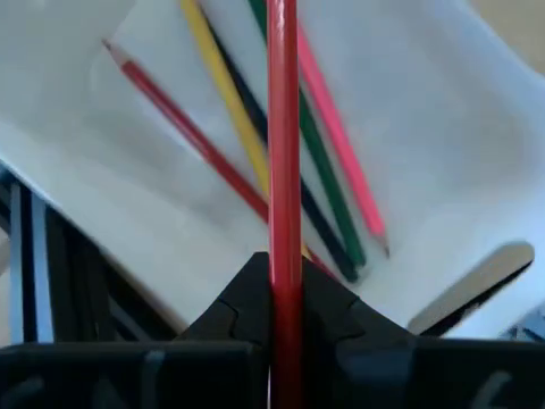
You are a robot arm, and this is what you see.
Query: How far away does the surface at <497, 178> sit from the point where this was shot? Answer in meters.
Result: approx. 0.201 m
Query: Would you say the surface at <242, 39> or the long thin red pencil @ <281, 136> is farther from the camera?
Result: the surface at <242, 39>
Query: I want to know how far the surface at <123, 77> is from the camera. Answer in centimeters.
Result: approx. 18.6 cm
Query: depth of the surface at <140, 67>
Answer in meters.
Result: approx. 0.185 m
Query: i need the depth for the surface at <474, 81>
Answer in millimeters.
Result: approx. 189 mm
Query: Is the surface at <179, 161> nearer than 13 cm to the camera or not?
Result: no
